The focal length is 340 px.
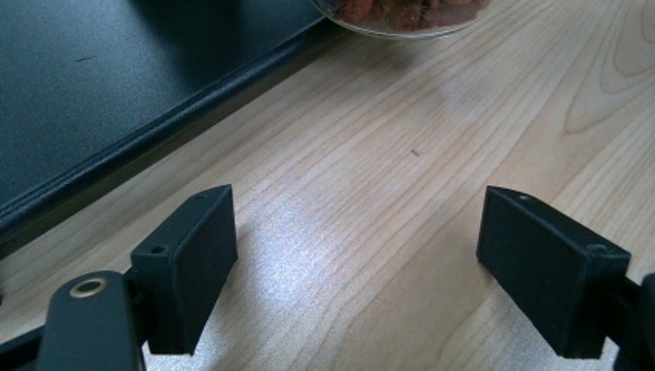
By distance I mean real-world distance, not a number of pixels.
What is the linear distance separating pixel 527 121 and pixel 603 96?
0.119ft

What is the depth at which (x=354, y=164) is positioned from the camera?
0.390ft

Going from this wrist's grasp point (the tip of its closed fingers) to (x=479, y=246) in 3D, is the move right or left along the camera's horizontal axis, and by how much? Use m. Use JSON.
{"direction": "right", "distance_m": 0.036}

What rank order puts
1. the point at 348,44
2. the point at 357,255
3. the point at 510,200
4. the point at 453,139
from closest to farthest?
the point at 510,200, the point at 357,255, the point at 453,139, the point at 348,44

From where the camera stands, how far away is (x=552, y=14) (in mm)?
160

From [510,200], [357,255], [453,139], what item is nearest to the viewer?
[510,200]

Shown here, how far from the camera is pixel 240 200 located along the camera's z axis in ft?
0.368

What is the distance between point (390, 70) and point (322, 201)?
6.8 cm

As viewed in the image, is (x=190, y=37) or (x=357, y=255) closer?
(x=357, y=255)

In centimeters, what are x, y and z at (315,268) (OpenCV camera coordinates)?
(-0.4, 2.5, 10.1)

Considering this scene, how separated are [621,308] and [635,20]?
6.64 inches

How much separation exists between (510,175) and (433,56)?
0.206 feet

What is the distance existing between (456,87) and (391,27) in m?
0.037

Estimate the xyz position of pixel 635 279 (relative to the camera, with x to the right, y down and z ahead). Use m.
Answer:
(0.084, 0.025, 0.091)

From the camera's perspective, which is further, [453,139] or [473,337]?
[453,139]

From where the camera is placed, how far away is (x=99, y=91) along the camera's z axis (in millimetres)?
125

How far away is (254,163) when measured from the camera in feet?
0.391

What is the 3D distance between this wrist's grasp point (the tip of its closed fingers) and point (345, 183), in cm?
0.9

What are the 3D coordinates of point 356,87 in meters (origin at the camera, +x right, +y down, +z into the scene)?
(0.012, -0.040, 0.137)

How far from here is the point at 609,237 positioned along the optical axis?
10.5 cm

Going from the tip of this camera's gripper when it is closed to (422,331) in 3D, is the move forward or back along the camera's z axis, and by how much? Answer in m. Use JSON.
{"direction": "back", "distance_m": 0.021}

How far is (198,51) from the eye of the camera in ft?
0.442

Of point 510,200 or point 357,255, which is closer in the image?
point 510,200

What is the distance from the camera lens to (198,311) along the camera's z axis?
6.6 cm

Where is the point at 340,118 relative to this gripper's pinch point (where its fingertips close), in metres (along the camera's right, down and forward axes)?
(-0.005, -0.033, 0.015)

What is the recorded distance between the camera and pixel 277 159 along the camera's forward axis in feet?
0.393

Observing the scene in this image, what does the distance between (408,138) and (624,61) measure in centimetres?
10.6
